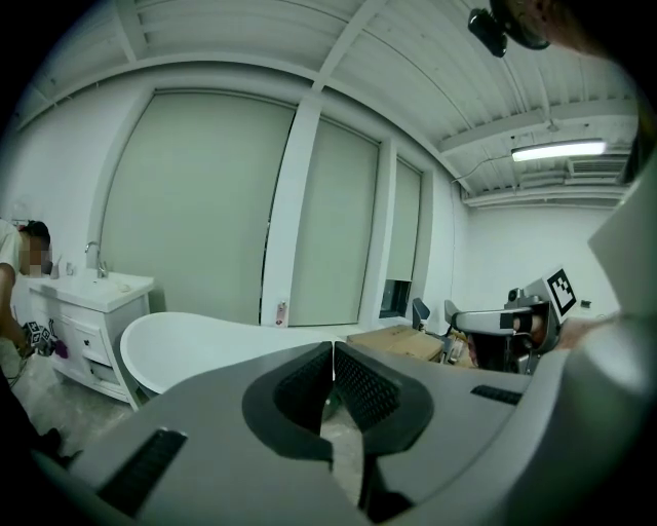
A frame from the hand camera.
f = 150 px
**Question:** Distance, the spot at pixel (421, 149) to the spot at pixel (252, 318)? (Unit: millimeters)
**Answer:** about 2691 millimeters

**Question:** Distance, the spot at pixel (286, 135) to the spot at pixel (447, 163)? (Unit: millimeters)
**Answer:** about 2046 millimeters

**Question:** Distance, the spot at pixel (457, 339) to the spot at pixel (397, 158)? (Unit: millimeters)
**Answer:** about 2047 millimeters

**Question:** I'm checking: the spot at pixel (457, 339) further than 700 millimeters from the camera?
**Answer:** yes

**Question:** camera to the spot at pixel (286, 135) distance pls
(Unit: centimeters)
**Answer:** about 111.3 centimeters

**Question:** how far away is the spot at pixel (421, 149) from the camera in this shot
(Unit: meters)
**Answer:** about 1.562 meters

